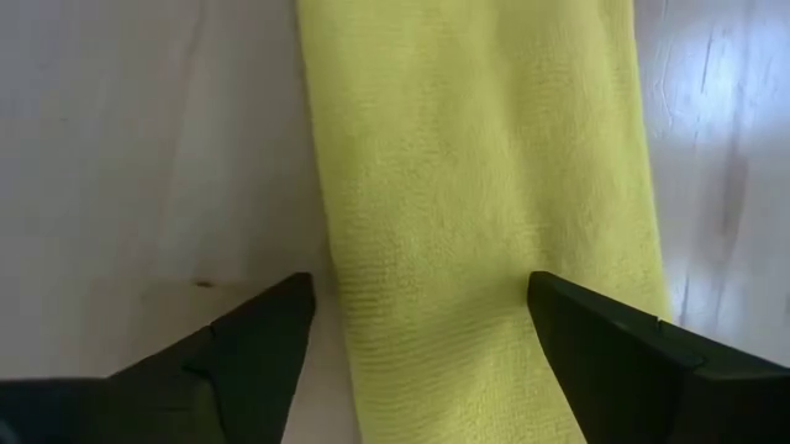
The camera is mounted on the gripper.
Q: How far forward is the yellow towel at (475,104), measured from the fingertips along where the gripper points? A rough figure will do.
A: The gripper's remaining advance to be level with the yellow towel at (475,104) is 1 inch.
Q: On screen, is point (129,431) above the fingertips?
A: No.
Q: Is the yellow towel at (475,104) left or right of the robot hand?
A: To bring the tool in line with the yellow towel at (475,104), nudge it right.
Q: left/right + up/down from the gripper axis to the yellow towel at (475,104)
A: To center the yellow towel at (475,104) on the tool axis, the gripper moves 1.3 cm to the right and 4.6 cm up.
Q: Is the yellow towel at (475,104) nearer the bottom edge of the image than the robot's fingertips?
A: No.
